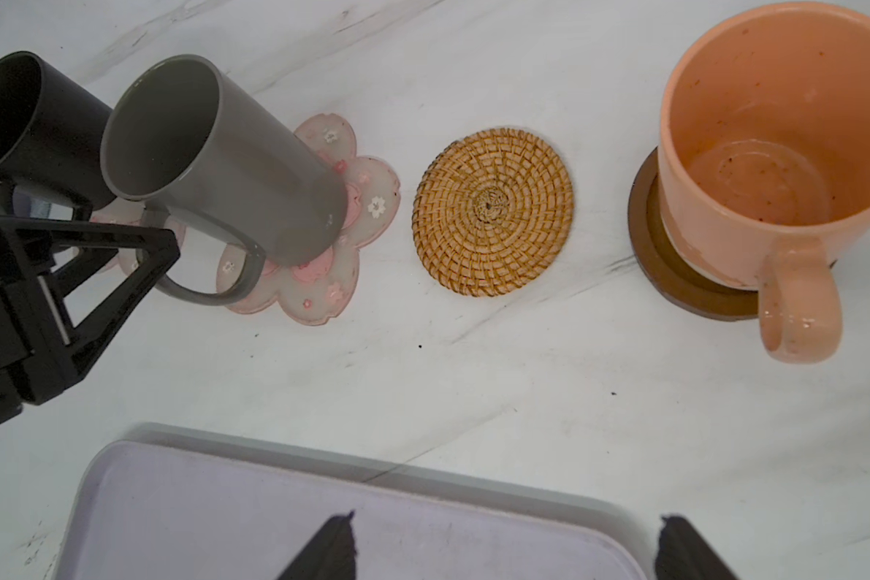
Operator: With a left-right mirroring error, which side of the gripper would the grey mug @ <201, 157> show up on in the camera image, left or right?
(A) right
(B) left
Robot: A
Operator: To get the grey mug @ <201, 157> out of the picture by the shortest sideways route, do I slide it right or left?
(A) left
(B) right
Robot: A
Operator: After img = np.flipud(img), which side of the peach mug @ <800, 115> is the brown disc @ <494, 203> on, left or right?
(A) right
(B) left
Robot: B
Operator: In a frame centered on the brown disc with image x pointing right, is the x coordinate of the peach mug @ <800, 115> negative or positive?
(A) positive
(B) negative
Robot: A
